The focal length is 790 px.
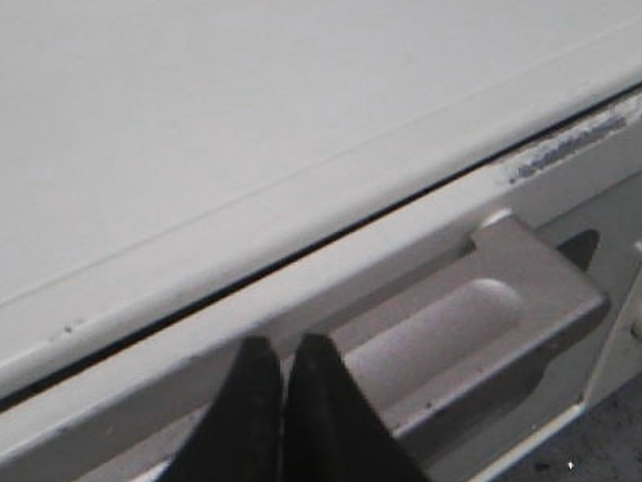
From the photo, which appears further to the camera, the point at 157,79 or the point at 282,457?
the point at 157,79

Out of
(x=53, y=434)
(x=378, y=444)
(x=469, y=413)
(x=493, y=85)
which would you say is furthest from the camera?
(x=493, y=85)

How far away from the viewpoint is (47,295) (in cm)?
12.8

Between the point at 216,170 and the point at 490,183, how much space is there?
0.058 m

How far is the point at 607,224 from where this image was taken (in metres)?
0.223

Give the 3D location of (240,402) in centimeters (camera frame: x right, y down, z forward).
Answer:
(-0.9, 1.9, 9.3)

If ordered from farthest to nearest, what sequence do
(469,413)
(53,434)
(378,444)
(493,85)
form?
(493,85), (469,413), (53,434), (378,444)

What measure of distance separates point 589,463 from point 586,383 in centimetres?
5.0

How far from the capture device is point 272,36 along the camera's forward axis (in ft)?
0.605

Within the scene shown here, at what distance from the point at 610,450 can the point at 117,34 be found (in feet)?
0.871

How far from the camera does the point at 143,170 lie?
150 millimetres

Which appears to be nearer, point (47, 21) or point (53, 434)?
point (53, 434)

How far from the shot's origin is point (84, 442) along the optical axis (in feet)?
0.416

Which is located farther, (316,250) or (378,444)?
(316,250)

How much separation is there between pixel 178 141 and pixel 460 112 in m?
0.059

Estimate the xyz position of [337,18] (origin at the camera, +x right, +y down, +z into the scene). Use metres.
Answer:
(0.004, -0.055, 0.190)

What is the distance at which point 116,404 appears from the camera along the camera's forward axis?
0.127m

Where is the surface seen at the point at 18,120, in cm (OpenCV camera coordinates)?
(-6.3, -2.5, 16.1)

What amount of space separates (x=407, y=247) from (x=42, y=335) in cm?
7.1

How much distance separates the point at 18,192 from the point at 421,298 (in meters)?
0.078

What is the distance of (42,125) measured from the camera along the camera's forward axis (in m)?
0.160

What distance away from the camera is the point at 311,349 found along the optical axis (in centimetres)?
11.0

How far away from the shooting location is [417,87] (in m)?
0.170
